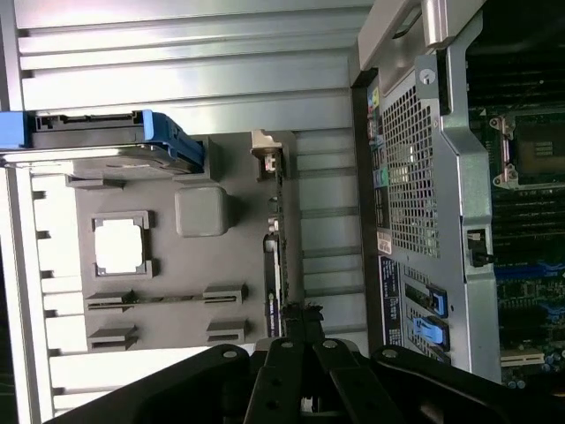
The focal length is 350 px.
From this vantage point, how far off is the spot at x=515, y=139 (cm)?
32.7 centimeters.
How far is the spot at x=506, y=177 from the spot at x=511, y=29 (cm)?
12.8 centimeters.
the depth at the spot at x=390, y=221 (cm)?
29.4 centimeters.
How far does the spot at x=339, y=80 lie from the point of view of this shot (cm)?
34.3 centimeters.
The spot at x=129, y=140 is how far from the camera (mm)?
190 millimeters.
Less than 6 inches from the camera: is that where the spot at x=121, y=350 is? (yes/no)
No.
